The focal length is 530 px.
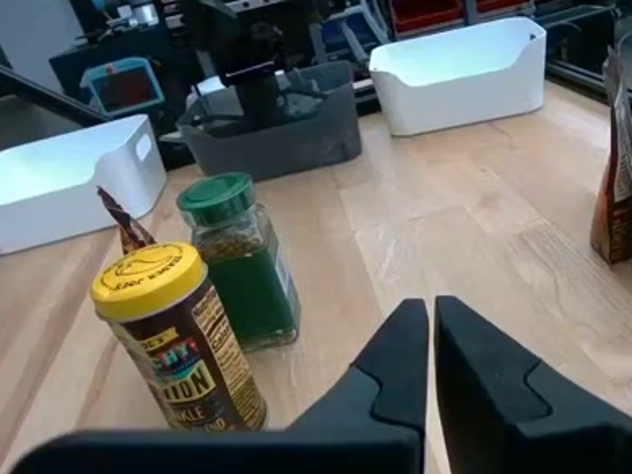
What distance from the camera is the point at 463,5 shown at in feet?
10.314

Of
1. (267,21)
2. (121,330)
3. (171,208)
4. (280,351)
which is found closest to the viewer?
(121,330)

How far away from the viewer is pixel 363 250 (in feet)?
1.362

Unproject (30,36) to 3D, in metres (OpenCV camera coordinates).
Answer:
(-1.851, -1.313, 3.631)

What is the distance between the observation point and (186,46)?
0.511 m

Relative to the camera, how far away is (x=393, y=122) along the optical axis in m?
0.599

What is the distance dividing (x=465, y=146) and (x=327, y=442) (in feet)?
1.745

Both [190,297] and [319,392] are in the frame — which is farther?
[319,392]

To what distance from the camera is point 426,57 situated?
0.670 m

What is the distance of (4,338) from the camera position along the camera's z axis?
45.1 cm

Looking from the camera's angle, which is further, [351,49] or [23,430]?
[351,49]

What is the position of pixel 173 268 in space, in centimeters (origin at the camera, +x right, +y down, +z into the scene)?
(-6.2, 1.4, 24.0)

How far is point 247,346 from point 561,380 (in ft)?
0.955

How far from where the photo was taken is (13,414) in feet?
1.185

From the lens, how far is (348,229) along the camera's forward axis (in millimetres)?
450

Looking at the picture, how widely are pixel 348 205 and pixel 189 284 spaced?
0.881 ft

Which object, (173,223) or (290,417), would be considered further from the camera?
(173,223)

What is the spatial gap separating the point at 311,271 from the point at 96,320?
173 millimetres

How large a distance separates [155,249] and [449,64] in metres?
0.532

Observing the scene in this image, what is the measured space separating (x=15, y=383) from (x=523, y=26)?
633 millimetres

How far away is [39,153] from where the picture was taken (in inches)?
26.79

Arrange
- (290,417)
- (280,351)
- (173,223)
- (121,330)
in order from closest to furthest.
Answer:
(121,330) < (290,417) < (280,351) < (173,223)

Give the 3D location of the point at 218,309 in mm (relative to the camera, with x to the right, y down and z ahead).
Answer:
(-46, 34, 261)
